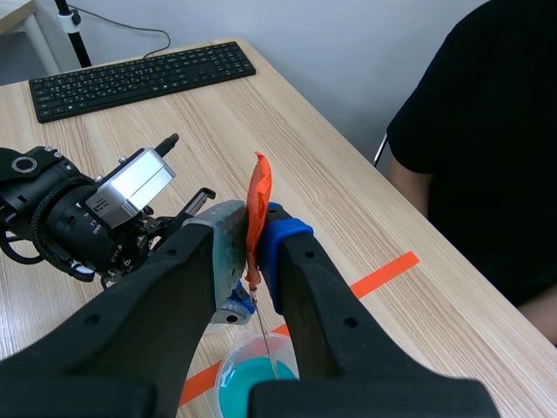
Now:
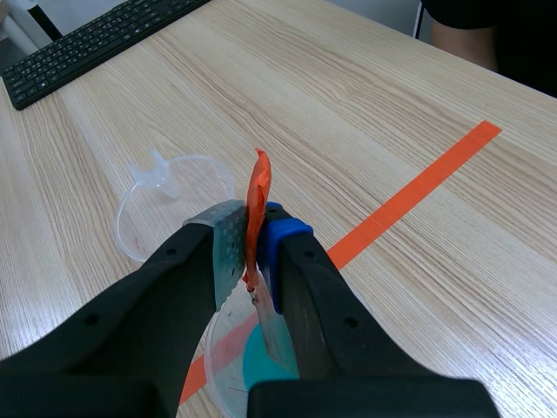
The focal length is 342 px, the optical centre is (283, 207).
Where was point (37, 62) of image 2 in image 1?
[68, 84]
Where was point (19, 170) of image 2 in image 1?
hidden
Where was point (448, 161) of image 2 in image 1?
[381, 275]
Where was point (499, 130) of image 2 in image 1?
[418, 261]
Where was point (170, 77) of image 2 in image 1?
[187, 139]
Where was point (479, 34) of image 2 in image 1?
[419, 180]
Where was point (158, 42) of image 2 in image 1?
[182, 102]
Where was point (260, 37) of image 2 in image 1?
[267, 130]
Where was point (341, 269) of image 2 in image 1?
hidden
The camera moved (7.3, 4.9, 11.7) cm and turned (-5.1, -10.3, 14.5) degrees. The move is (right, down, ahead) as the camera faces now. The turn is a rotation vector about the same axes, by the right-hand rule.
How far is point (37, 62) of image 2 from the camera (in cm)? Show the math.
In image 1: (68, 84)
Lens distortion: small
With the camera's turn undone = (68, 84) rotated by (5.1, 10.3, -14.5) degrees = (116, 110)
Shift in x = 116 - 37 = 79 px
Pixels from centre = 116 - 283 = -167 px
Depth = (focal length * move right - pixels from centre * move ahead) / shift = (342 * 7.3 - (-167) * 11.7) / 79 = (2496.6 - (-1953.9)) / 79 = 4450.5 / 79 = 56.3 cm
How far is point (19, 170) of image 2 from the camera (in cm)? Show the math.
In image 1: hidden, so can't triangulate
Estimated depth: about 45.6 cm
